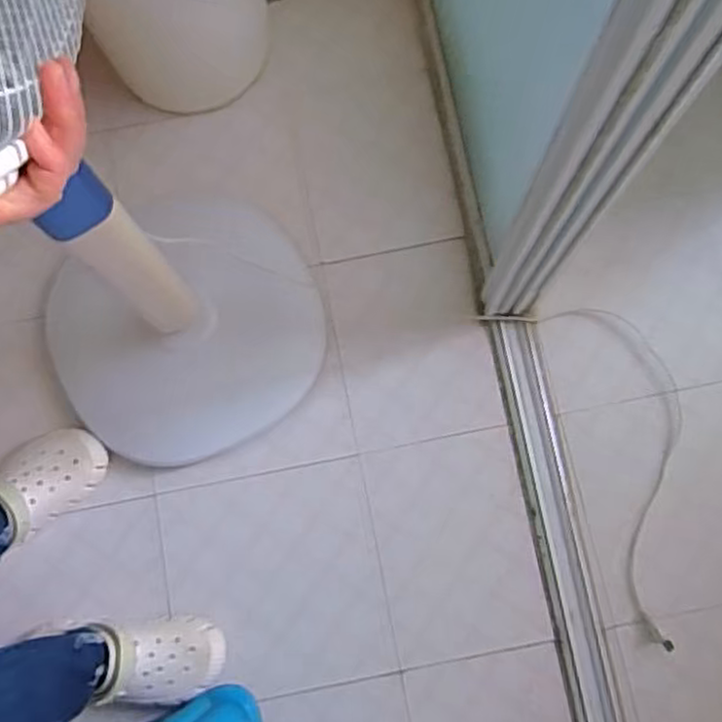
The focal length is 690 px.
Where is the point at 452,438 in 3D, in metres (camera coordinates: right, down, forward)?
(0.134, 0.112, 1.008)

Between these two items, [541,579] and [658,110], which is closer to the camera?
[658,110]

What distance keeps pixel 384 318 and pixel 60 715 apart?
65.3 centimetres

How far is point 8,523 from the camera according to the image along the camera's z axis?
0.907 metres

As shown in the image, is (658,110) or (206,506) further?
(206,506)

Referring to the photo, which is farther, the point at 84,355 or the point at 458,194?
the point at 458,194

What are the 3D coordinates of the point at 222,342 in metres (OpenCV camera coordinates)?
(-0.202, -0.028, 1.009)

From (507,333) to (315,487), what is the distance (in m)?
0.361

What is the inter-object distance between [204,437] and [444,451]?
0.346 m

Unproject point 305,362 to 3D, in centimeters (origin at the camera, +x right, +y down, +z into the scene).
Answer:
(-8.3, 0.2, 102.3)

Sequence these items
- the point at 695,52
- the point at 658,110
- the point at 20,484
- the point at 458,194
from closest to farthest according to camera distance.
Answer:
the point at 695,52
the point at 658,110
the point at 20,484
the point at 458,194

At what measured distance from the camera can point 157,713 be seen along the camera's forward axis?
0.922 meters

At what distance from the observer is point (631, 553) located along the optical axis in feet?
3.210

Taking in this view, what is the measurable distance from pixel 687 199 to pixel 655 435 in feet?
1.287

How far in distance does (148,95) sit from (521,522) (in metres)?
0.889

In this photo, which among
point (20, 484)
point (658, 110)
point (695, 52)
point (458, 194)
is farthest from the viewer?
point (458, 194)

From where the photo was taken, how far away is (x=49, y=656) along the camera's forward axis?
78.5cm

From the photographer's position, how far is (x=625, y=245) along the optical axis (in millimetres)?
1085

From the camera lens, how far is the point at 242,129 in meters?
1.133

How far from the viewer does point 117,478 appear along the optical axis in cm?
100.6

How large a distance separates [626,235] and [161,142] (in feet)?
2.486

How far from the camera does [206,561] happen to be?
38.51 inches

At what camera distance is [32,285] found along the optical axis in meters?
1.084
